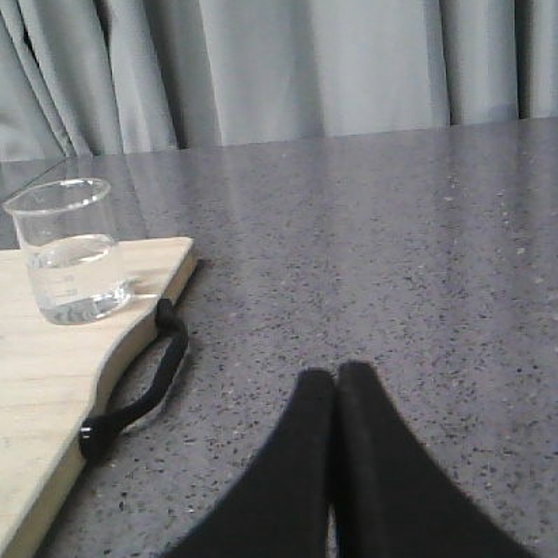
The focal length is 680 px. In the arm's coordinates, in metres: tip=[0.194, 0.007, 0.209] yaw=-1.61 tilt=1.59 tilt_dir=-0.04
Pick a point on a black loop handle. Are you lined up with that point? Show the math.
Black loop handle: pixel (101, 429)
Going straight down, the gripper lands: below the picture
Offset right in the picture ≈ -0.104 m
Offset up in the picture ≈ 0.125 m
Picture right, in the arm's axes = (cos(yaw), sin(yaw)) = (cos(-1.61), sin(-1.61)) = (-0.039, -0.999)
Picture up, in the arm's axes = (-sin(yaw), cos(yaw)) = (0.999, -0.039)
Move = offset right * picture right + offset up * picture up = -0.104 * (-0.039, -0.999) + 0.125 * (0.999, -0.039) = (0.129, 0.099) m
New position = tip + move = (0.194, 0.007) + (0.129, 0.099) = (0.323, 0.106) m
Distance to move = sqrt(0.129^2 + 0.099^2) = 0.163 m
Lined up (within 0.02 m)? 0.163 >= 0.02, so no
